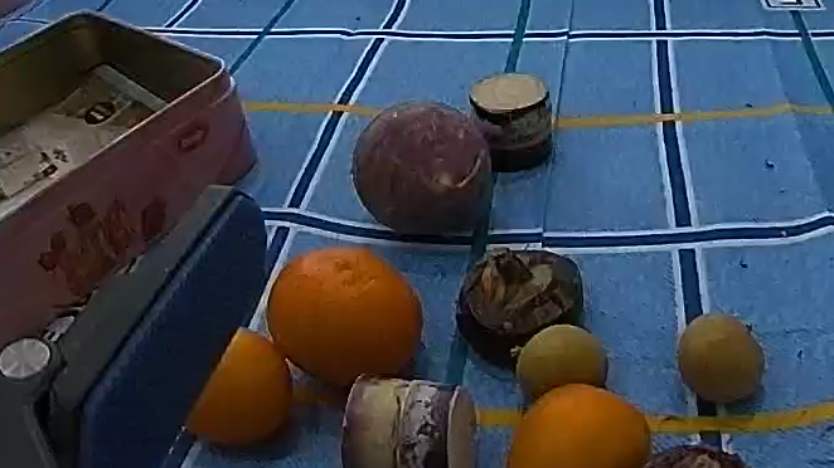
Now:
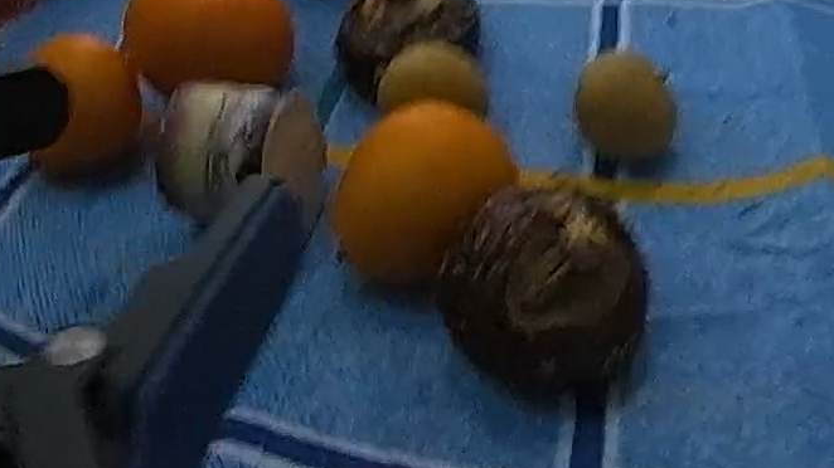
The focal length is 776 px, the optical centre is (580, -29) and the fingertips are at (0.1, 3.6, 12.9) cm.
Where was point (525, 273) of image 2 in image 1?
out of view
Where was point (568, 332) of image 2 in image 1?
out of view
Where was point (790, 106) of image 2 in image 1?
out of view
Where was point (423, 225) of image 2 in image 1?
out of view
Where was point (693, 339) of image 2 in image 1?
out of view
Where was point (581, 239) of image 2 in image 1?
out of view
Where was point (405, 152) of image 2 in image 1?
[565, 433]
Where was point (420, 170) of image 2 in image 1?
[580, 447]
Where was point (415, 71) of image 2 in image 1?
[551, 355]
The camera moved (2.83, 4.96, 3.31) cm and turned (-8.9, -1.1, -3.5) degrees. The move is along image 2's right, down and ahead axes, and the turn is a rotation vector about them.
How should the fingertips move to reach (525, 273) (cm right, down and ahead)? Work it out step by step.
Match in image 1: out of view, so can't triangulate
Depth ≈ 12.4 cm
Right of the camera ≈ -0.9 cm
Down from the camera ≈ 5.1 cm
Offset = (right, down, depth) - fingertips = (-0.9, 5.1, 12.4) - (0.1, 3.6, 12.9) = (-1.0, 1.5, -0.5) cm
Between the fingers? maybe
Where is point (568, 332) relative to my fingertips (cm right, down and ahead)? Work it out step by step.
Match in image 1: out of view, so can't triangulate
Depth ≈ 12.1 cm
Right of the camera ≈ -0.2 cm
Down from the camera ≈ 6.1 cm
Offset = (right, down, depth) - fingertips = (-0.2, 6.1, 12.1) - (0.1, 3.6, 12.9) = (-0.3, 2.5, -0.8) cm
Between the fingers? no
